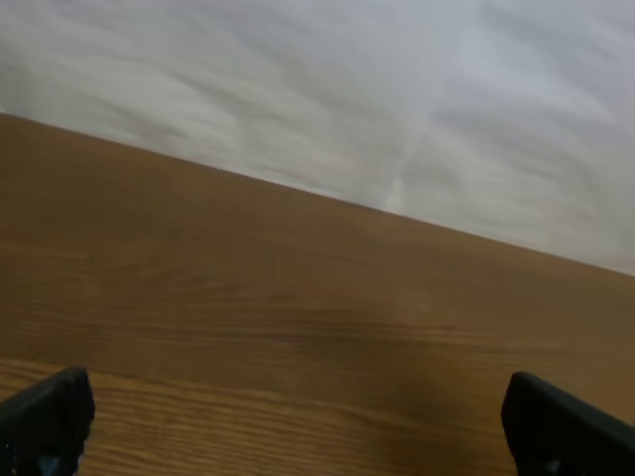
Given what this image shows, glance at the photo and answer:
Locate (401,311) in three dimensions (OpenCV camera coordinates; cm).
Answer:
(8.9, 7.8, 46.3)

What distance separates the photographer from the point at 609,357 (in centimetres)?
52.9

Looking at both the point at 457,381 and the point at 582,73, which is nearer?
the point at 457,381

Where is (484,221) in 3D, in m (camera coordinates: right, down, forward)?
(0.275, -0.027, 0.723)

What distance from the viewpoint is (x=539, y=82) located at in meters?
0.608

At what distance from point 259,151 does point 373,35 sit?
213 millimetres

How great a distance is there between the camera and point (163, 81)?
0.543 meters

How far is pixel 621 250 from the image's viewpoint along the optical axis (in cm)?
79.5

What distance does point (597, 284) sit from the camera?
0.729 meters

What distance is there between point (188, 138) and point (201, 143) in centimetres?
1.9

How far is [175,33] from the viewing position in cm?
51.6

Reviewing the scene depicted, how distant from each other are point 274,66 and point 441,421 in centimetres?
44.9

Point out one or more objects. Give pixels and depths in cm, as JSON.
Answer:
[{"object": "pale wall", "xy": [274, 79], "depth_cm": 56.1}]

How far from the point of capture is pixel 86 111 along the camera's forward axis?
0.549m

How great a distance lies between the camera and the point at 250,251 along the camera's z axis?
46.0 centimetres

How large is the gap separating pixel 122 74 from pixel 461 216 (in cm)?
54.3

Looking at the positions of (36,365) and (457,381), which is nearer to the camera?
(36,365)

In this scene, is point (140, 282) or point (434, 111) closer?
point (140, 282)
